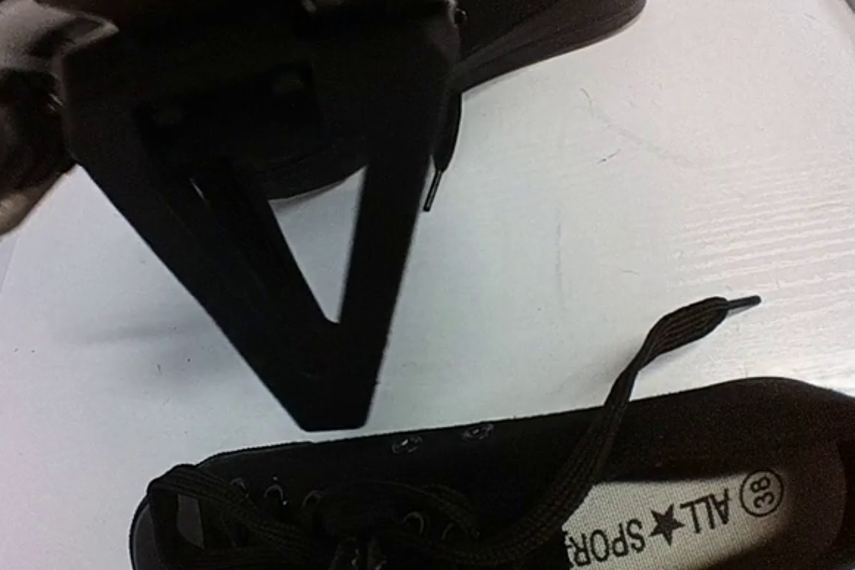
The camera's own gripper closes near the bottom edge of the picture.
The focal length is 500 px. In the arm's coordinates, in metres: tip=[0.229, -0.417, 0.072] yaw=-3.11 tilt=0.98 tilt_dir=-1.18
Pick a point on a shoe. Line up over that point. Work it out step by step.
Shoe: pixel (654, 529)
Where the gripper would land: (408, 548)
Gap right in the picture ≈ 0.057 m
Gap up in the picture ≈ -0.002 m
Picture right, in the arm's axes = (cos(yaw), sin(yaw)) = (cos(-3.11), sin(-3.11)) = (-1.000, -0.032)
Picture up, in the arm's axes = (-sin(yaw), cos(yaw)) = (0.032, -1.000)
Move = gap right × picture right + gap up × picture up = 0.057 × (-1.000, -0.032) + (-0.002) × (0.032, -1.000) = (-0.057, 0.000) m
New position = tip + move = (0.229, -0.417) + (-0.057, 0.000) = (0.172, -0.417) m
Distance to move = √((-0.057)² + 0.000²) = 0.057 m
Lined up before moving (within 0.02 m)? 0.057 ≥ 0.02, so no
